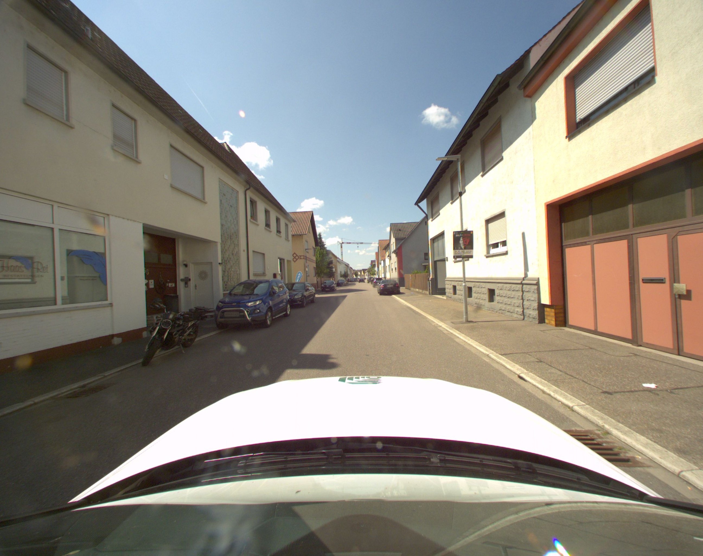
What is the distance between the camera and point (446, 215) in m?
15.0

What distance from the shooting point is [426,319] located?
925cm

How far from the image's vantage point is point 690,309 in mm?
4058

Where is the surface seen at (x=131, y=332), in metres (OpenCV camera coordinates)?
(-6.15, 1.51, 7.19)

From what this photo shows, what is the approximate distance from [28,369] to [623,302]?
1152 centimetres

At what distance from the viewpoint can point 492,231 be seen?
983cm

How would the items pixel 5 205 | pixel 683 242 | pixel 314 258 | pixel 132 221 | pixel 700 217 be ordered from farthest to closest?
pixel 314 258 > pixel 132 221 > pixel 5 205 > pixel 683 242 > pixel 700 217

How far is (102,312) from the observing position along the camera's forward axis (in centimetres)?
646

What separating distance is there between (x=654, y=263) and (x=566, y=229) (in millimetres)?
2288

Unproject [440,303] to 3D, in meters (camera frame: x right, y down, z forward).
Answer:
(4.27, 1.35, 13.31)

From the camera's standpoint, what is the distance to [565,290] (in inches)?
262

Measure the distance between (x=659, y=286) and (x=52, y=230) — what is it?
11.7 meters

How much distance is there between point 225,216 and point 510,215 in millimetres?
11971

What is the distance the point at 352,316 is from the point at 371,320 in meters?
1.24

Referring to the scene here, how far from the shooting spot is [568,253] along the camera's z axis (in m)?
6.48

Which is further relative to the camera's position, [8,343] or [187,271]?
[187,271]

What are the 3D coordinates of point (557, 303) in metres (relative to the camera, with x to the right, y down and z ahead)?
(5.15, 0.69, 6.75)

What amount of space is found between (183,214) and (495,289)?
11607mm

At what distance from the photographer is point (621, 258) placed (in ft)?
16.8

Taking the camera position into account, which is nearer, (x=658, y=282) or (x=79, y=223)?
(x=658, y=282)

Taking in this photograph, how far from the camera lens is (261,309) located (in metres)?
8.60

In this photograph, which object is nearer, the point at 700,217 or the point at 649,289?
the point at 700,217

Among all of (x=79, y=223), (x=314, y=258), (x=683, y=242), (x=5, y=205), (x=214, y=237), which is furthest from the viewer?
(x=314, y=258)
